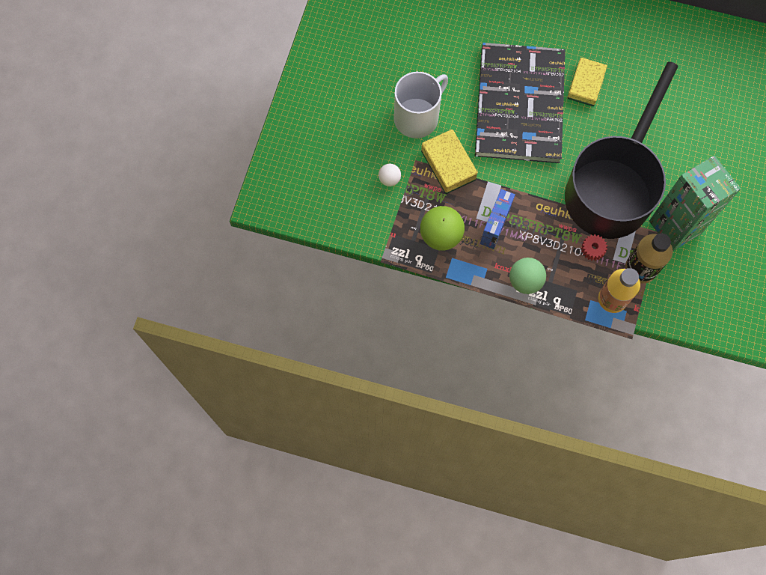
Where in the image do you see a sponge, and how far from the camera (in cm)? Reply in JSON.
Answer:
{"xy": [449, 161], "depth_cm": 185.6}

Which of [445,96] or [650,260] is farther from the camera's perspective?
[445,96]

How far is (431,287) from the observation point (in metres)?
2.546

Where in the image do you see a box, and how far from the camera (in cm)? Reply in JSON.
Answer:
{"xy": [694, 202], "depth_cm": 166.7}

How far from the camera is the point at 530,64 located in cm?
194.0

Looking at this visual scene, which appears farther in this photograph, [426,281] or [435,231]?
[426,281]

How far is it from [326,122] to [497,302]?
82.3 cm

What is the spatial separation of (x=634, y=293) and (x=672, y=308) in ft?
0.437

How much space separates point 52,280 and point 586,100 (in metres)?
1.452

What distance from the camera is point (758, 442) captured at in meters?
2.425

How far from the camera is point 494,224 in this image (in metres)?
1.776

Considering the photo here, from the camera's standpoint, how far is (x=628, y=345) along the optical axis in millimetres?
2500

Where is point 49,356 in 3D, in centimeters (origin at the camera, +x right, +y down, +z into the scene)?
(-84.8, 17.4, 248.3)

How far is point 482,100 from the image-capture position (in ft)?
6.278

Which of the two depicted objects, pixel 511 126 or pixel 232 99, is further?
pixel 232 99

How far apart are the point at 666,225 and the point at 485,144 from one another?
1.219 ft

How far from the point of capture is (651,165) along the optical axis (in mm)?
1820

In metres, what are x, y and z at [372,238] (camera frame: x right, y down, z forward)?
(-0.019, -0.093, 1.844)

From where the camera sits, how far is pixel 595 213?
5.772ft
